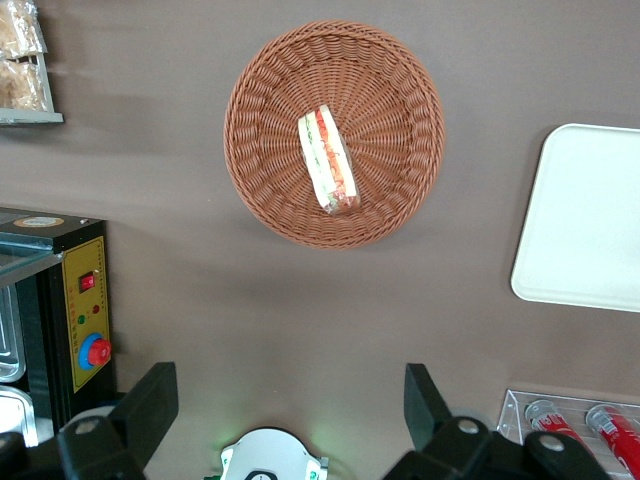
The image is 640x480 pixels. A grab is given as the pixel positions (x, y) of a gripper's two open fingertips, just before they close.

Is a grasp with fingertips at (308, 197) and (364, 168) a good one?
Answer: Yes

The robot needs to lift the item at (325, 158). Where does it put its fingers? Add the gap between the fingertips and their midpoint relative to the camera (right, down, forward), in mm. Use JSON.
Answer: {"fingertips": [[304, 179], [357, 161]], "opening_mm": 71, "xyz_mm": [10, -94, 488]}

